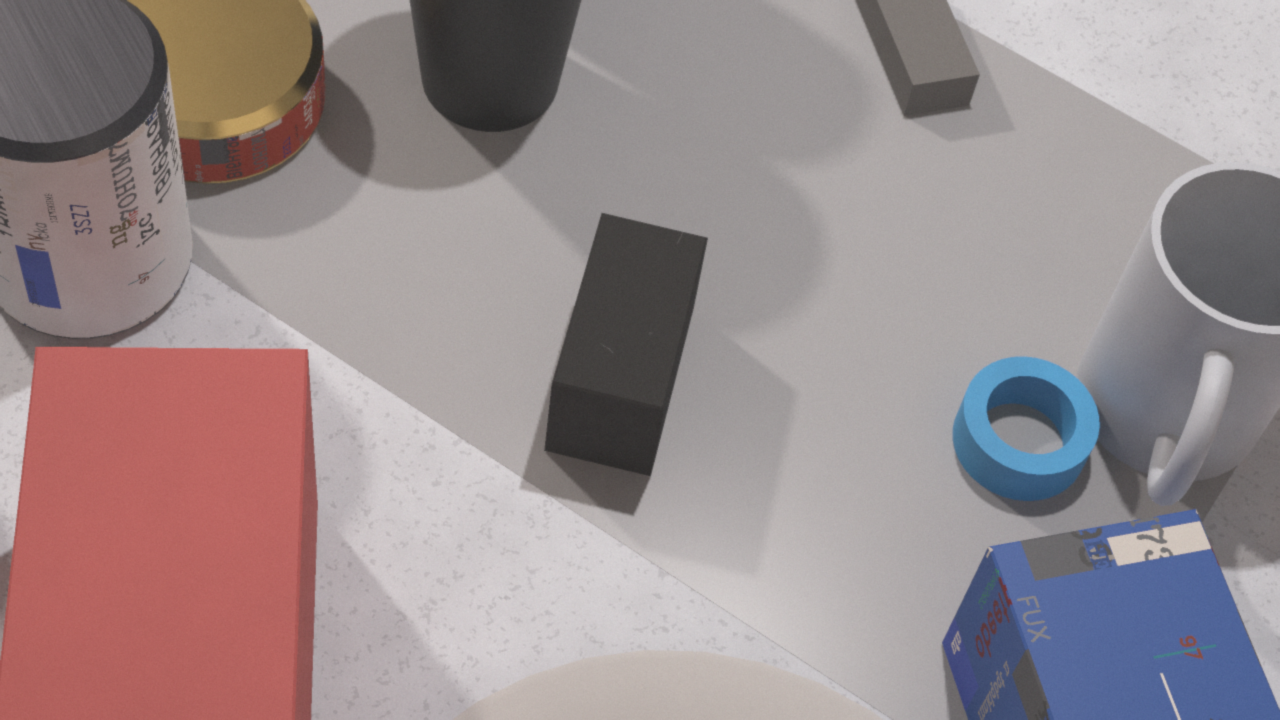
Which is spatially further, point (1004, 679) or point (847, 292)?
point (847, 292)

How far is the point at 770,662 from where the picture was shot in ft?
2.41

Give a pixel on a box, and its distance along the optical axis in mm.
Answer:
(624, 344), 742 mm

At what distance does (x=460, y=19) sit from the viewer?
2.562ft

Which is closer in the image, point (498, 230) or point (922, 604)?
point (922, 604)

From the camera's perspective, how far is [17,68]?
70.0 centimetres

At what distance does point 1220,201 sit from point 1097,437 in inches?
3.60

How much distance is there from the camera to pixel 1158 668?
2.188ft

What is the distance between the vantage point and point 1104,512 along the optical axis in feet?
2.55

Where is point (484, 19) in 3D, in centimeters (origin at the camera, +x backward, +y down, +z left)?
(-77.8, -12.0, 5.5)

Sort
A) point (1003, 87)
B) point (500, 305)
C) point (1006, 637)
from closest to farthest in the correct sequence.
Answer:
point (1006, 637), point (500, 305), point (1003, 87)

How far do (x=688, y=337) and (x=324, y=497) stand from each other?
14.5cm

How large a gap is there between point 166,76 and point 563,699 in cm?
23.6

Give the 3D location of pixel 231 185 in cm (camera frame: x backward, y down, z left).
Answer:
(-81.9, -6.5, 15.1)

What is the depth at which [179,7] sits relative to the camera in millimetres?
817

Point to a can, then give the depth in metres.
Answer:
(240, 82), 0.801 metres

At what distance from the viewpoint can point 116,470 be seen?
2.098ft

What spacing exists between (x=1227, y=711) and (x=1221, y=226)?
18.8cm

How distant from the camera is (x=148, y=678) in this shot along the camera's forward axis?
1.989ft
